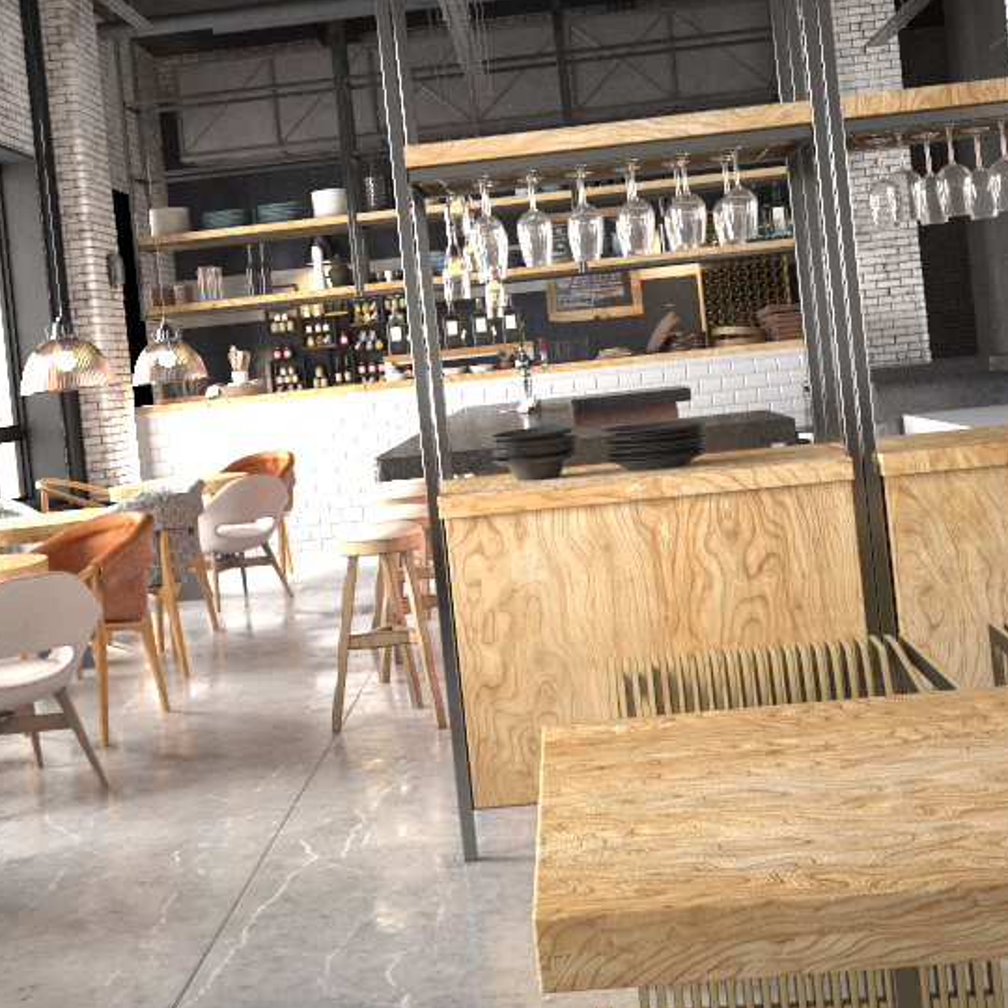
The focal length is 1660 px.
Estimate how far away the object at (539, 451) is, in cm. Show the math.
Edge pixels: (494, 454), (575, 448)
True size ~ 24.2 cm
Size in the image = sqrt((575 - 494)**2 + (454 - 448)**2) = 81 px
Depth = focal length * true size / size in the image = 1660 * 24.2 / 81 = 496.0 cm
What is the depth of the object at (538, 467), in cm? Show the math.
Edge pixels: (499, 461), (569, 456)
True size ~ 21.0 cm
Size in the image = sqrt((569 - 499)**2 + (461 - 456)**2) = 70 px
Depth = focal length * true size / size in the image = 1660 * 21.0 / 70 = 498.0 cm
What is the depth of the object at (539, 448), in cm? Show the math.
Edge pixels: (494, 452), (575, 446)
True size ~ 24.4 cm
Size in the image = sqrt((575 - 494)**2 + (452 - 446)**2) = 81 px
Depth = focal length * true size / size in the image = 1660 * 24.4 / 81 = 500.0 cm
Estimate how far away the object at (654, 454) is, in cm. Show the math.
Edge pixels: (604, 452), (702, 453)
True size ~ 29.0 cm
Size in the image = sqrt((702 - 604)**2 + (453 - 452)**2) = 98 px
Depth = focal length * true size / size in the image = 1660 * 29.0 / 98 = 491.2 cm
